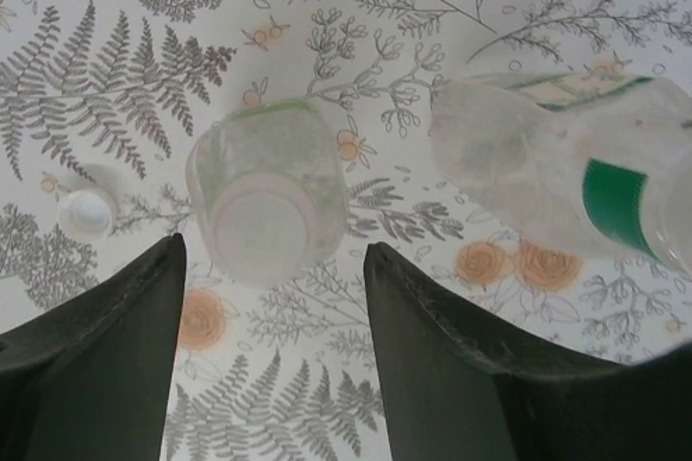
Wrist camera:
Q: Direction check: does moving the small white cap seen at [85, 213] to the short green bottle seen at [262, 182] mean going left or right in the image?
A: left
B: right
A: B
Q: If a person carried the small white cap seen at [85, 213] to the short green bottle seen at [262, 182], would they be moving it farther from the camera or closer to the camera?
A: closer
B: farther
A: A
